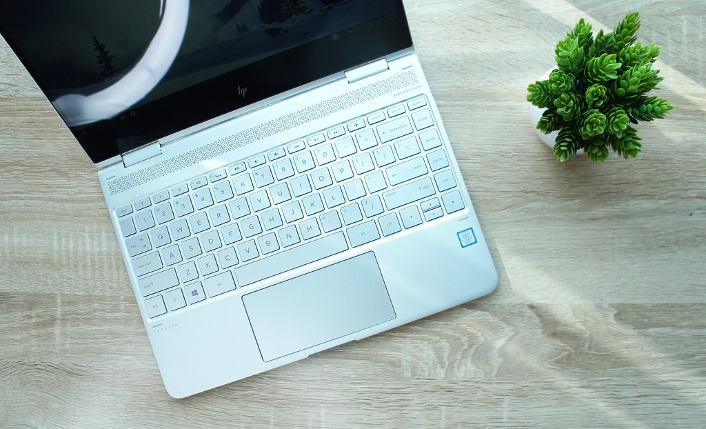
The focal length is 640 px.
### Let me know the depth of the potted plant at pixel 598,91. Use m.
0.474 meters

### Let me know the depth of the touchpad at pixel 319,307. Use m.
0.555 meters

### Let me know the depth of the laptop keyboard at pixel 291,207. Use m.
0.555 meters

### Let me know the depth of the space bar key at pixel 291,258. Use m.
0.554 meters

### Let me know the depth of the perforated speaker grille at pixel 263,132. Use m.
0.564 meters

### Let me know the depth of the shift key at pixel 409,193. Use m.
0.546 meters

